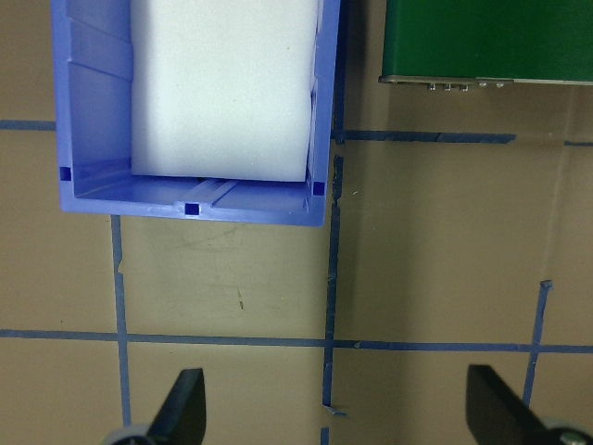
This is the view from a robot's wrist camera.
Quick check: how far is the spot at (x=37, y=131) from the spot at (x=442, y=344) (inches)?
Close to 20in.
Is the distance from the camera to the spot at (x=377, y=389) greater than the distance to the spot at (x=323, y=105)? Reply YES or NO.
YES
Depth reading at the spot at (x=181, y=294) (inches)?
It's 19in away.
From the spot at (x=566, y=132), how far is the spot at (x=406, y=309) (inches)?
About 10in, straight-line.
